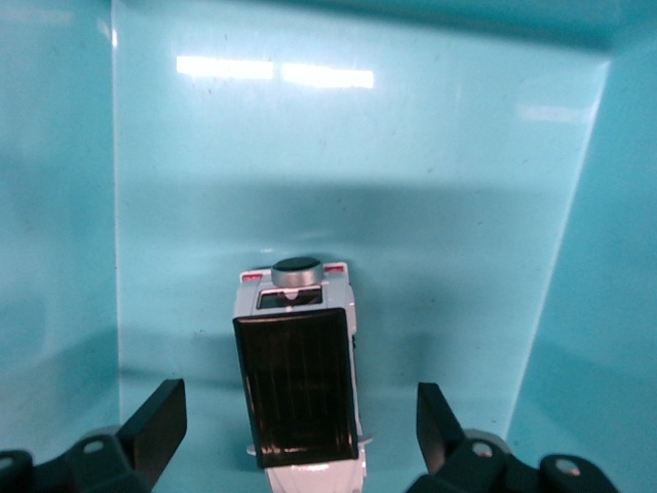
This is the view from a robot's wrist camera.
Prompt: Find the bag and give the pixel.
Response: Bag not found

Prompt: quick q: the toy car under 100 millimetres from the cam?
Response: No

